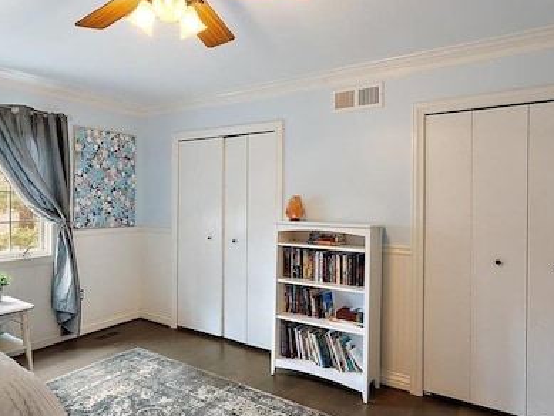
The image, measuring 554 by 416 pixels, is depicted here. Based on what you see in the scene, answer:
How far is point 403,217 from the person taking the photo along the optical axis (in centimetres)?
300

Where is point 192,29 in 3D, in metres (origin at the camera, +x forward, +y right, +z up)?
(1.70, -0.38, 0.79)

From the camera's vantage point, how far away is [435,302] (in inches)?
115

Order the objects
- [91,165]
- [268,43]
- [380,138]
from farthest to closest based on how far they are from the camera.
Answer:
[91,165], [380,138], [268,43]

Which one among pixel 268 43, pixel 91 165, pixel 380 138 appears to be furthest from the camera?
pixel 91 165

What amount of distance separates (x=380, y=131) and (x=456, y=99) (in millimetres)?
522

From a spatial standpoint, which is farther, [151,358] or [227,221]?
[227,221]

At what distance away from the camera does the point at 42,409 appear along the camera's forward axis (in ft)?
4.02

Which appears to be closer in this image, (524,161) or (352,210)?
(524,161)

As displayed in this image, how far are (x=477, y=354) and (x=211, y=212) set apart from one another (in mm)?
2392

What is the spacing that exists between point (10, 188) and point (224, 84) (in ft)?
6.75

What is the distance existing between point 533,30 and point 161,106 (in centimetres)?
313

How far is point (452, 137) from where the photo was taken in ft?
9.38

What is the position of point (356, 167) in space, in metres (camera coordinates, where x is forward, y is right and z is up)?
(3.17, 0.60, 0.32)

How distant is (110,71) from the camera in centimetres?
302

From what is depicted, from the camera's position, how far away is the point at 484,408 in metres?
2.79

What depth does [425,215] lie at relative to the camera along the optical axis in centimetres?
294

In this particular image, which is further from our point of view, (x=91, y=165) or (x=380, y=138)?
(x=91, y=165)

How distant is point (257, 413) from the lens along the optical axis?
2.49 meters

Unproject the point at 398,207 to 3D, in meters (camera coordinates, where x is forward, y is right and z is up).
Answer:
(3.02, 0.86, 0.01)

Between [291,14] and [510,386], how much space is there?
8.68 ft

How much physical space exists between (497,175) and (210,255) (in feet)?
8.07

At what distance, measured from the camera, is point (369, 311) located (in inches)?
112
